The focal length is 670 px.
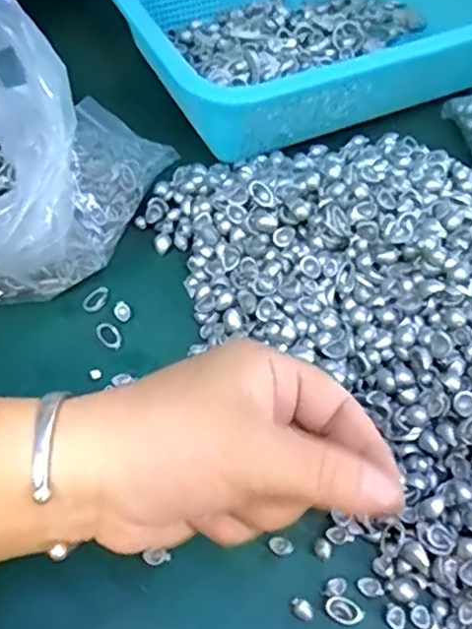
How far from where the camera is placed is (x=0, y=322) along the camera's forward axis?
0.360 m

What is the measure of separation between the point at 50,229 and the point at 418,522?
0.212 meters

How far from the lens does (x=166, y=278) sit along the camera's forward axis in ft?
1.218

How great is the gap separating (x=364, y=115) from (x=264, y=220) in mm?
139

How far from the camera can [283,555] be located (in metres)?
0.284

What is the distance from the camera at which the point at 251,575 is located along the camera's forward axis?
279 mm

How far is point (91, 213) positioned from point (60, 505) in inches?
7.96

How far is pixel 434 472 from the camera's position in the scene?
0.987ft

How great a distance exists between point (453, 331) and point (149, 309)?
0.155 metres

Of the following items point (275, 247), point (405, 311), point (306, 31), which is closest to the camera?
point (405, 311)

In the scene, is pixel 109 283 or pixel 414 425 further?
pixel 109 283

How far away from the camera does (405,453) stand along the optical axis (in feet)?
0.999

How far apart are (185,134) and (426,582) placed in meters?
0.319

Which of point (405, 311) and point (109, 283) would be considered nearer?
point (405, 311)

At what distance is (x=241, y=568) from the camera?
0.281 meters

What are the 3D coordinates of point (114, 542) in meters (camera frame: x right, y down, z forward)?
(-0.042, 0.079, 0.226)

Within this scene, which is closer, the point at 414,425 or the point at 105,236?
the point at 414,425

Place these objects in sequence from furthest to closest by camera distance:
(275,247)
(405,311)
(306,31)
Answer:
1. (306,31)
2. (275,247)
3. (405,311)

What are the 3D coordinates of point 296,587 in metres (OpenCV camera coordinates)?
(0.026, 0.117, 0.277)

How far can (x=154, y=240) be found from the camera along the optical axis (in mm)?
386

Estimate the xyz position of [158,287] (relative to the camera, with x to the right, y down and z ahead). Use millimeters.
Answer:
(-42, -14, 367)

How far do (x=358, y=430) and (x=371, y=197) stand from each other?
16.3cm

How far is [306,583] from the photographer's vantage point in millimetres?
278
